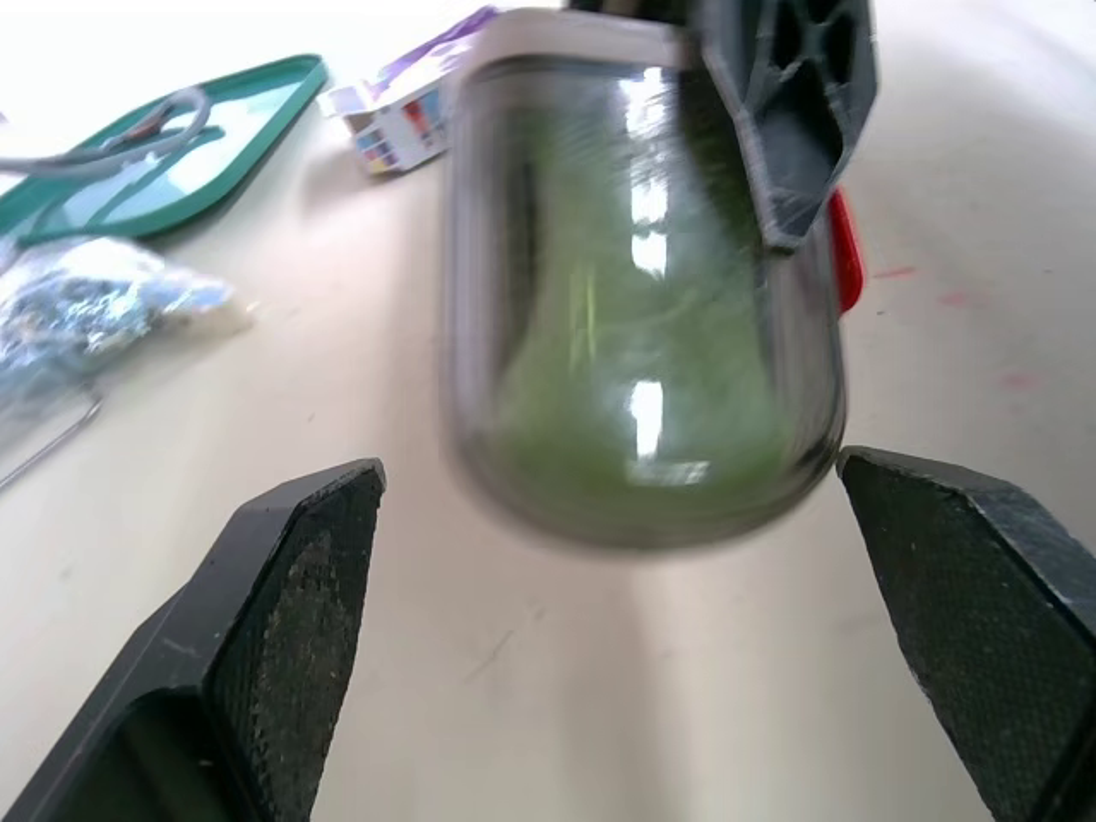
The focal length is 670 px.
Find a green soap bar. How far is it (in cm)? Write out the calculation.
Pixel: (641, 415)
Edges: (520, 322), (760, 281)
Span in pixels = sqrt((760 - 520)**2 + (322 - 281)**2) = 243 px
Actual span ~ 3.6 cm
Distance = focal length * actual span / span in pixels = 670 * 3.6 / 243 = 9.9 cm
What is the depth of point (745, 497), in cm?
9.3
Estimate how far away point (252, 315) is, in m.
0.293
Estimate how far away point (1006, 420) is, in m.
0.163
